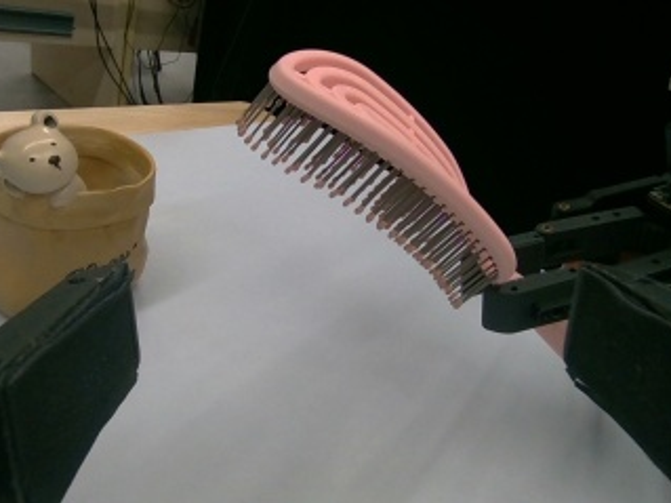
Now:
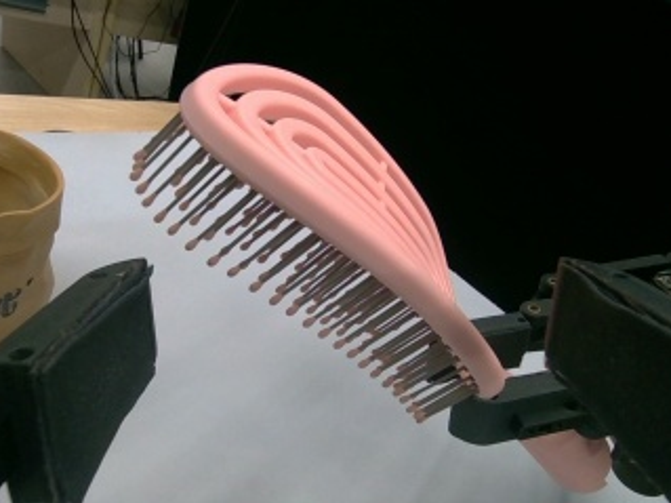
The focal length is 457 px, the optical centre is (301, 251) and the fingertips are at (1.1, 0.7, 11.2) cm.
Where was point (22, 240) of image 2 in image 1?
[131, 210]
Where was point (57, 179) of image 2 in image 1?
[149, 162]
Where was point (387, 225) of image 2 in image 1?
[424, 154]
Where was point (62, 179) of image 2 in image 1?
[153, 161]
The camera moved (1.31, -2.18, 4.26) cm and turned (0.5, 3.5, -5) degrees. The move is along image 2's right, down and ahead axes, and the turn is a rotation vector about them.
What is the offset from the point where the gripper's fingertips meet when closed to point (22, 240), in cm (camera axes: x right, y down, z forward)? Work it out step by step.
In image 1: (131, 210)
Lens distortion: small
Corrected for the turn = (131, 210) rotated by (-0.5, -3.5, 5) degrees = (103, 197)
Parallax in x = 103 − 22 = 81 px
Pixels from centre = 103 − 301 = -198 px
Depth = (focal length × move right − pixels from centre × move ahead) / parallax = (457 × 1.31 − (-198) × 4.26) / 81 = (598.67 − (-843.48)) / 81 = 1442.15 / 81 = 17.8 cm
Right of the camera = (x − centre x) × depth / focal length = (22 − 301) × 17.8 / 457 = -10.9 cm
Down from the camera = (y − centre y) × depth / focal length = (240 − 251) × 17.8 / 457 = -0.4 cm
Offset = (right, down, depth) − fingertips = (-10.9, -0.4, 17.8) − (1.1, 0.7, 11.2) = (-12.0, -1.1, 6.6) cm
Is that point where the fingertips would close? no
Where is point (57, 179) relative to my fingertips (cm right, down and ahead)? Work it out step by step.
In image 1: (149, 162)
Lens distortion: small
Corrected for the turn = (149, 162) rotated by (-0.5, -3.5, 5) degrees = (126, 150)
Parallax in x = 126 − 57 = 69 px
Pixels from centre = 126 − 301 = -175 px
Depth = (focal length × move right − pixels from centre × move ahead) / parallax = (457 × 1.31 − (-175) × 4.26) / 69 = (598.67 − (-745.5)) / 69 = 1344.17 / 69 = 19.5 cm
Right of the camera = (x − centre x) × depth / focal length = (57 − 301) × 19.5 / 457 = -10.4 cm
Down from the camera = (y − centre y) × depth / focal length = (179 − 251) × 19.5 / 457 = -3.1 cm
Offset = (right, down, depth) − fingertips = (-10.4, -3.1, 19.5) − (1.1, 0.7, 11.2) = (-11.5, -3.8, 8.3) cm
Is that point where the fingertips would close? no
